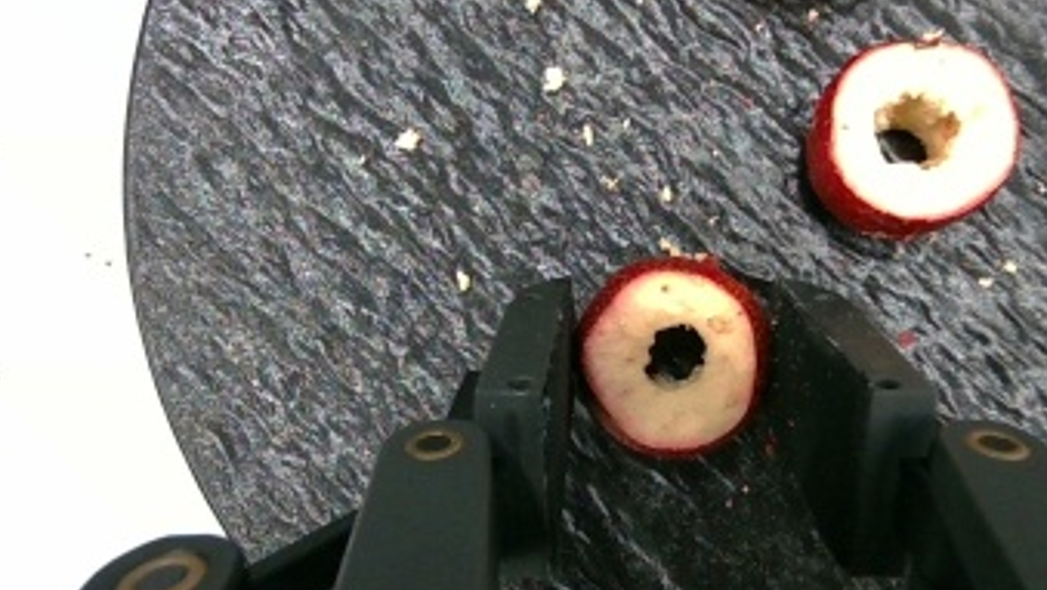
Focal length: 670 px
**Could you tell me whether the fruit slice at 671,328 would fit into a gap 5 centimeters wide? True or false?**
True

**I'm trying to tell which is farther from the camera, the fruit slice at 671,328 or the black slate plate at 344,32.**
The black slate plate

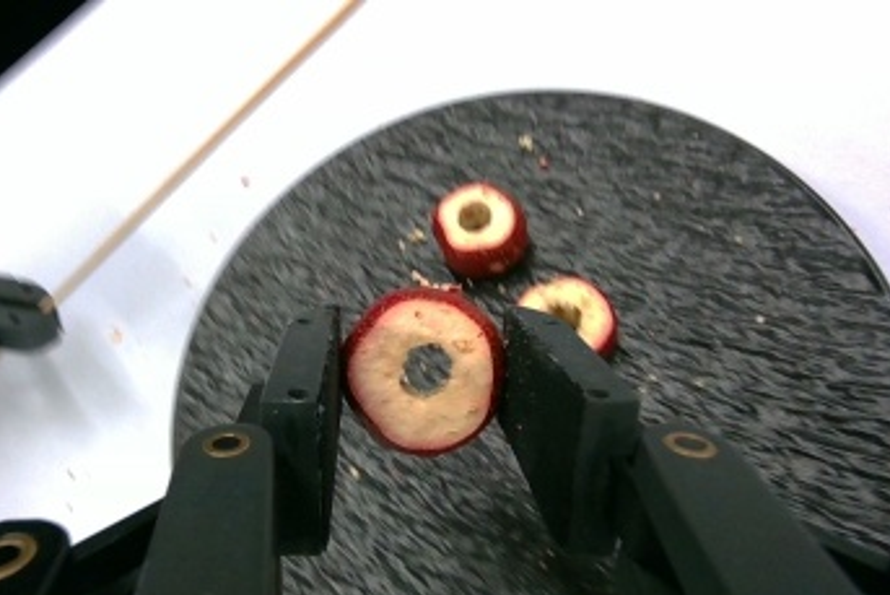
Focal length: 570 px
**I'm trying to tell which is farther from the camera, the black slate plate at 769,357 or the fruit slice at 424,417.**
The black slate plate

